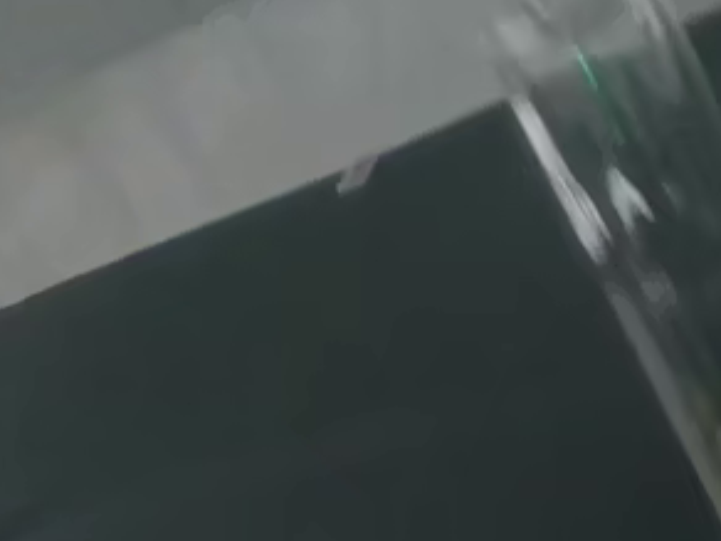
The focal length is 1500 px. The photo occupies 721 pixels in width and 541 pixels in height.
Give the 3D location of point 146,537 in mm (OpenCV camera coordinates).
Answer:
(-89, 112, 625)

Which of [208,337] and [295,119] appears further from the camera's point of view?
[295,119]

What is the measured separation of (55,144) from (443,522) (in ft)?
5.06

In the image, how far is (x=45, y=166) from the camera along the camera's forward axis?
200.5 cm

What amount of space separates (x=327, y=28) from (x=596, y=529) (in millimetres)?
1391

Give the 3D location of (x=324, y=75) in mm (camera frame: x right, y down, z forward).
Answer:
(-44, -237, 1838)

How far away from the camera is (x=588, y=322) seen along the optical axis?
0.61 metres

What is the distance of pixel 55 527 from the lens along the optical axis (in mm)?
679

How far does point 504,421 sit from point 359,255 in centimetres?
24.6

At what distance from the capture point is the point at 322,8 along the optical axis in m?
1.81

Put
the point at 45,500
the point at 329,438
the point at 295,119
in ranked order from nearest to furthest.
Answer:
1. the point at 329,438
2. the point at 45,500
3. the point at 295,119

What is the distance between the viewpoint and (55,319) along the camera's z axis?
3.183 feet

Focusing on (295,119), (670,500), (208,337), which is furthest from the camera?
(295,119)

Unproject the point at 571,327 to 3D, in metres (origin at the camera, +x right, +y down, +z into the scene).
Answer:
(0.083, 0.023, 0.609)

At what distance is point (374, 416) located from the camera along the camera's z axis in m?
0.62

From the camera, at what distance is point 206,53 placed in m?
1.88

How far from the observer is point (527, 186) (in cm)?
76.9

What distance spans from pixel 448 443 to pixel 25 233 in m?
1.57

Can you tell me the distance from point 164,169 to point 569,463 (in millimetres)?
1492

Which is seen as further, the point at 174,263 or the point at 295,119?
the point at 295,119

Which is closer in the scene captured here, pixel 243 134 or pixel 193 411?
pixel 193 411

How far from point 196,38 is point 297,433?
4.232 feet

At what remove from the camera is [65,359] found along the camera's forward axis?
2.919 feet
